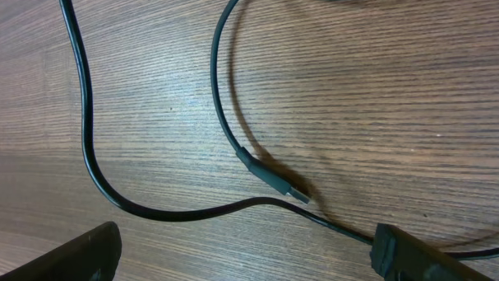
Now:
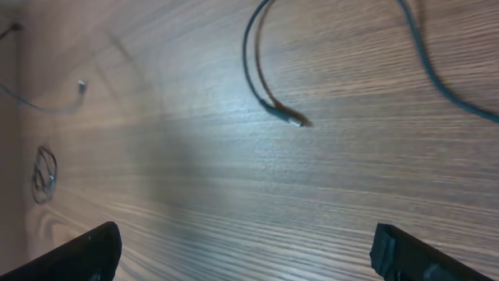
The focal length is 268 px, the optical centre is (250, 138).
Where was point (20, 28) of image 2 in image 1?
out of view
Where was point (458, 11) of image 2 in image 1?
out of view
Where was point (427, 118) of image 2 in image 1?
out of view
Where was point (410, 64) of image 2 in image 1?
out of view
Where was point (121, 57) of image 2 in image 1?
[8, 46]
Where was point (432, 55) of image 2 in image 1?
out of view
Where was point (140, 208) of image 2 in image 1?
out of view
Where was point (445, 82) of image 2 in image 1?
out of view
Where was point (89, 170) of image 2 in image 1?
out of view
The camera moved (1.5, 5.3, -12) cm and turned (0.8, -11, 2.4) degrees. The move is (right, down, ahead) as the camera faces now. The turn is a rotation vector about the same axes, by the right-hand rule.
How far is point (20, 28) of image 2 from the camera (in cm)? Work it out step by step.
In image 1: out of view, so can't triangulate
Depth ≈ 74.1 cm
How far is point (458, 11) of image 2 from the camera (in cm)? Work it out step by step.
In image 1: out of view, so can't triangulate
Depth ≈ 19.0 cm
